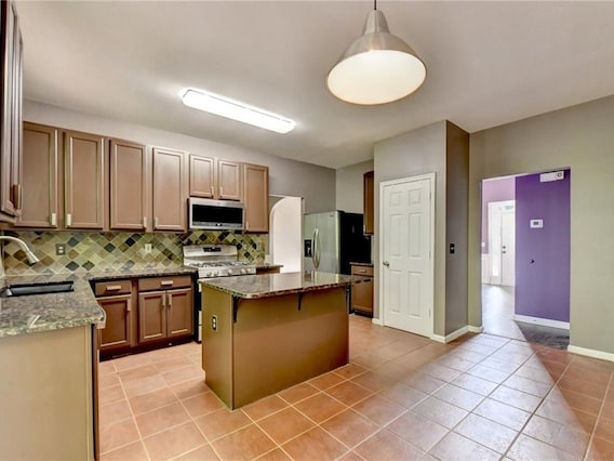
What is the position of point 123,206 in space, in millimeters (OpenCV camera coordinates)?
(-2078, -276, 3421)

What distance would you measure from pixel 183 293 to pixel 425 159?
3.41 m

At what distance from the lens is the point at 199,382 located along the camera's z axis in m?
2.64

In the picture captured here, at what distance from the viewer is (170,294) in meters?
3.45

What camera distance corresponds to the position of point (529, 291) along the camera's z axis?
4.68 m

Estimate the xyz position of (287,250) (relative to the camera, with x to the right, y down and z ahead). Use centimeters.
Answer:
(-48, 47, 722)

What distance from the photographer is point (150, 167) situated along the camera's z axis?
361 cm

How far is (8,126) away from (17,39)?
0.70 meters

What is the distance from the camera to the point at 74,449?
1.39 meters

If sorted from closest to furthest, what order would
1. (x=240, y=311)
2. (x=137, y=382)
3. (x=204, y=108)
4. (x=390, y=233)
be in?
(x=240, y=311) < (x=137, y=382) < (x=204, y=108) < (x=390, y=233)

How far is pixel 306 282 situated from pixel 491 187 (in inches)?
296

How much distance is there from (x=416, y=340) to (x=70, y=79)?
4503 millimetres

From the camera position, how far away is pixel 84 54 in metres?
2.33

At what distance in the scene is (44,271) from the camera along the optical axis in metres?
3.21

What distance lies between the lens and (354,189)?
591cm

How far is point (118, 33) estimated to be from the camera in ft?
6.89

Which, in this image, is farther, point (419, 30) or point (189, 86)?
point (189, 86)

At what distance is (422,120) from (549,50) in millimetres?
1450

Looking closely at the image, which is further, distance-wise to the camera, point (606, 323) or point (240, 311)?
point (606, 323)

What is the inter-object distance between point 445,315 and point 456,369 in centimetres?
90

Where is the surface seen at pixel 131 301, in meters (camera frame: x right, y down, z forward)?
(-1.87, 0.75, 3.21)

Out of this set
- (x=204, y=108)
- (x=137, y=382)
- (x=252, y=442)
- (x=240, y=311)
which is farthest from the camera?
(x=204, y=108)

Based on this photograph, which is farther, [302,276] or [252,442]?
[302,276]
